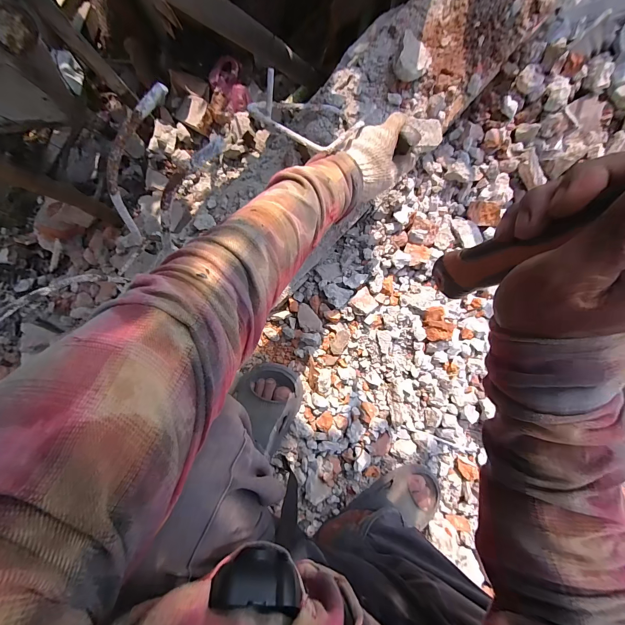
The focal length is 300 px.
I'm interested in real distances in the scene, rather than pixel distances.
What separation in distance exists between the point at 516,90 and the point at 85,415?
77.1 cm

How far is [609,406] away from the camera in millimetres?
163

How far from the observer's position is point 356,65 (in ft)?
1.64

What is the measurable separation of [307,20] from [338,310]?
109.1 centimetres

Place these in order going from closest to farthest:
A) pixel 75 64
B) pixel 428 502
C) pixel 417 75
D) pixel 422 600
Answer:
pixel 422 600 < pixel 417 75 < pixel 428 502 < pixel 75 64

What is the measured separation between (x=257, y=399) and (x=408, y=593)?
30.2cm

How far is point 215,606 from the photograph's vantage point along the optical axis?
15.9cm

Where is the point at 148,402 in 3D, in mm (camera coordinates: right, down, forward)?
(-73, 40, 136)

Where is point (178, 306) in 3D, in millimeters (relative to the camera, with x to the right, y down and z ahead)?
(-74, -3, 170)

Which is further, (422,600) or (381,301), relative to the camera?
(381,301)

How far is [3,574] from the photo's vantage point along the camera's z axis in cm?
8.8

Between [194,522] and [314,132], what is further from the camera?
[314,132]

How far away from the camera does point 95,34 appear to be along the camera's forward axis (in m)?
1.00

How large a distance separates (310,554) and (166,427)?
0.33 m

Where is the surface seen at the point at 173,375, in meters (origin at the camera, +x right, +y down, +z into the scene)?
(-0.068, 0.031, 0.148)

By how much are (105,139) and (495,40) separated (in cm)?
106.9

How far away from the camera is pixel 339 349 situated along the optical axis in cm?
53.1

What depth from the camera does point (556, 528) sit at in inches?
7.17

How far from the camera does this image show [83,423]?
12.0 centimetres

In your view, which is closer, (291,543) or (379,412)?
(291,543)

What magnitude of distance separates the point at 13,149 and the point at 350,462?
1.28m

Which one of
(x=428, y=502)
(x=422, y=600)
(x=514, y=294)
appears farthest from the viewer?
(x=428, y=502)

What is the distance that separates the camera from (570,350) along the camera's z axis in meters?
0.15
